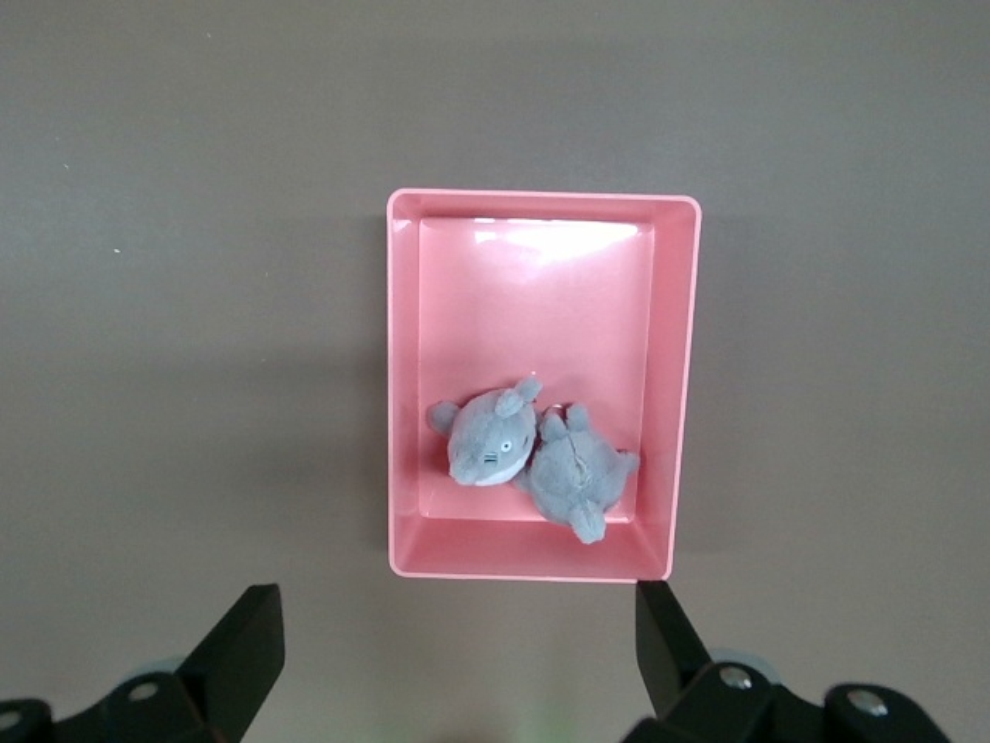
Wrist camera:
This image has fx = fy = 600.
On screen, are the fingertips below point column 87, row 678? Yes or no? No.
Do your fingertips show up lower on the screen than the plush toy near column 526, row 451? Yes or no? Yes.
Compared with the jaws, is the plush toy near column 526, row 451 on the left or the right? For the plush toy near column 526, row 451, it's right.
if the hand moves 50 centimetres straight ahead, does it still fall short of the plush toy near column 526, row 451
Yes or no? no
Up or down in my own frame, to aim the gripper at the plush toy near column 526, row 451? Go down.
